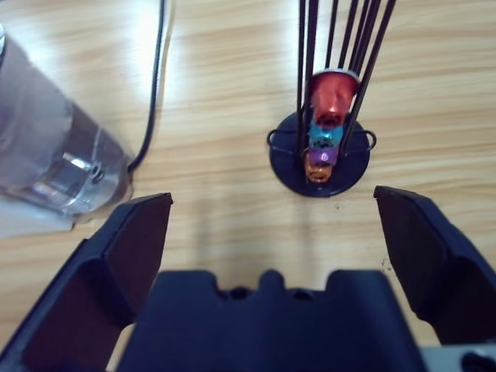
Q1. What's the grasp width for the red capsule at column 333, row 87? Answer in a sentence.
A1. Measured across, the red capsule at column 333, row 87 comes to 2.5 cm.

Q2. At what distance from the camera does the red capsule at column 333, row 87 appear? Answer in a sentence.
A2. The z-distance from the camera to the red capsule at column 333, row 87 is 16.4 cm.

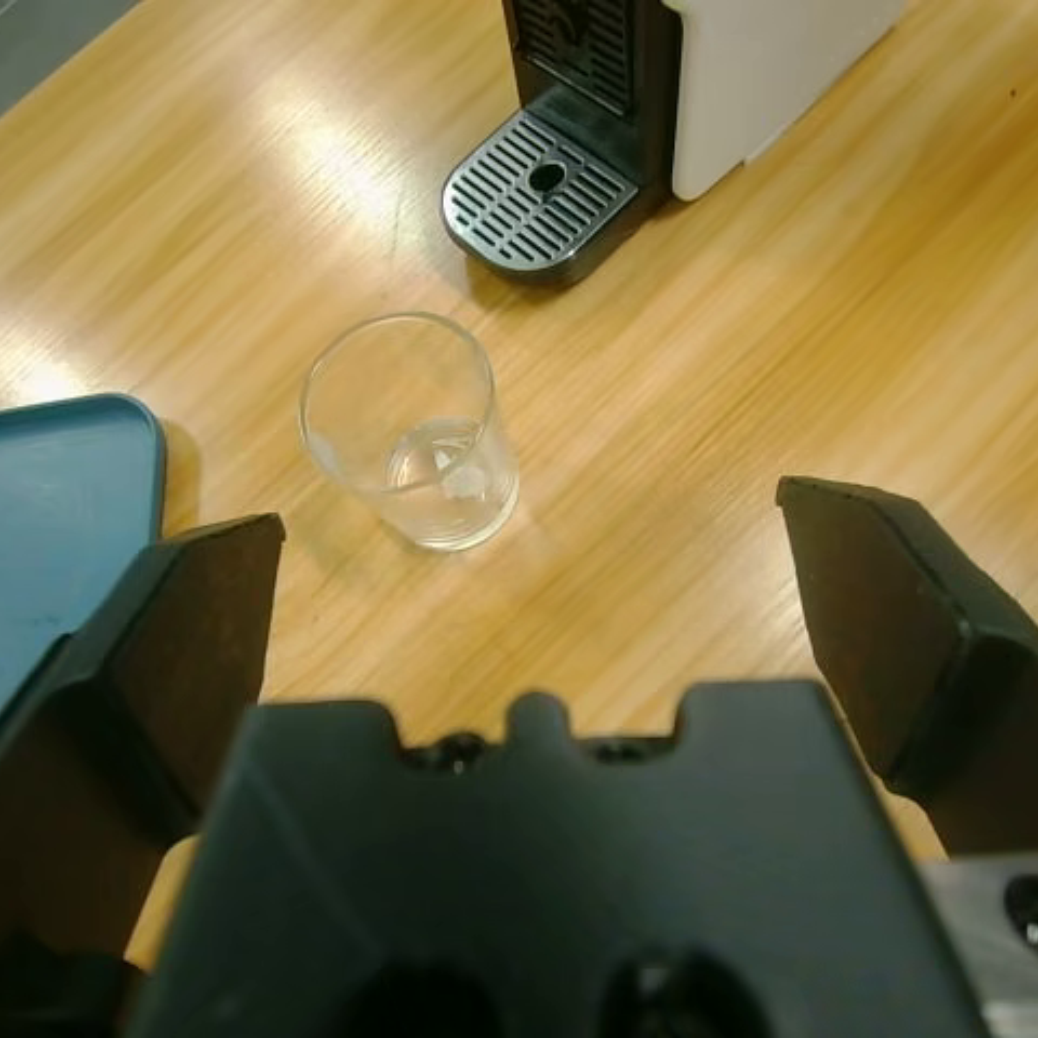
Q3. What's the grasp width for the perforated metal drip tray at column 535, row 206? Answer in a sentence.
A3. Measured across, the perforated metal drip tray at column 535, row 206 comes to 8.5 cm.

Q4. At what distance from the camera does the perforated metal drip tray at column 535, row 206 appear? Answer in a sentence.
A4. The z-distance from the camera to the perforated metal drip tray at column 535, row 206 is 31.1 cm.

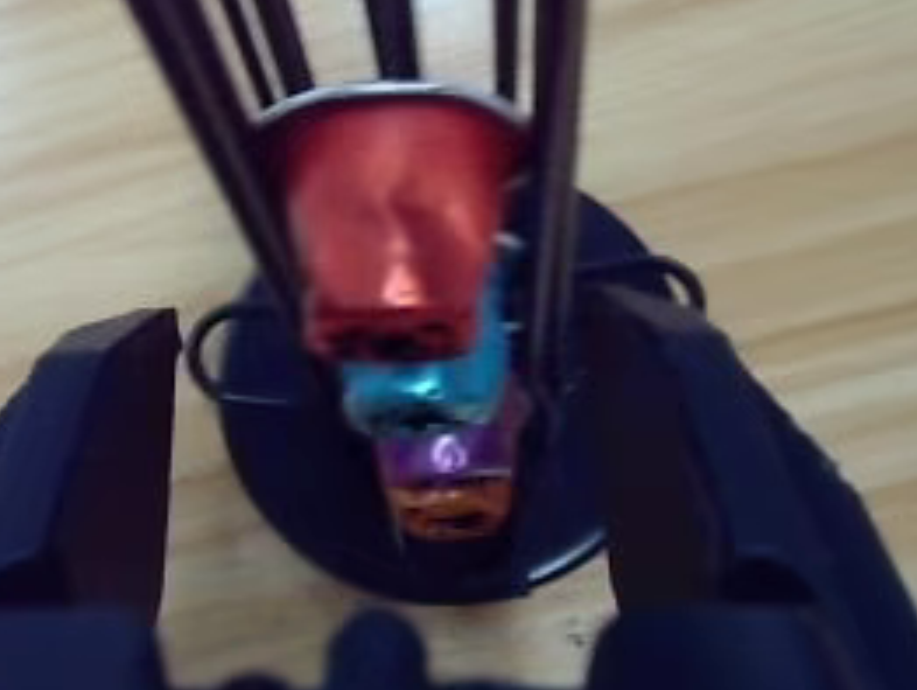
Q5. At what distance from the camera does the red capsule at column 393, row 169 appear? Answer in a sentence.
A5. The z-distance from the camera to the red capsule at column 393, row 169 is 11.2 cm.

